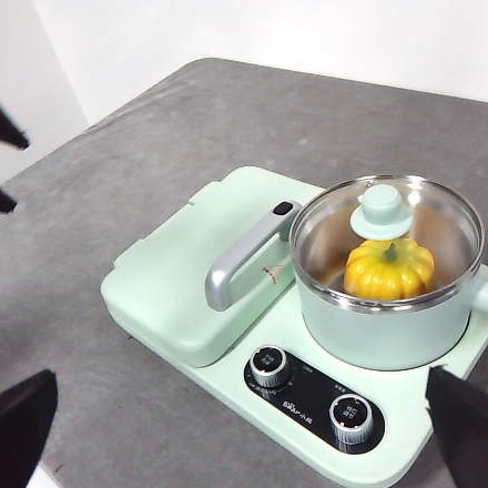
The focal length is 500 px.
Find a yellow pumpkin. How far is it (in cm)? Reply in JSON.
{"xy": [383, 268], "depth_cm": 44.6}
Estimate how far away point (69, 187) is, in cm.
85.4
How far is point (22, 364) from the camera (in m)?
0.599
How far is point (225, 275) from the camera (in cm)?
46.1
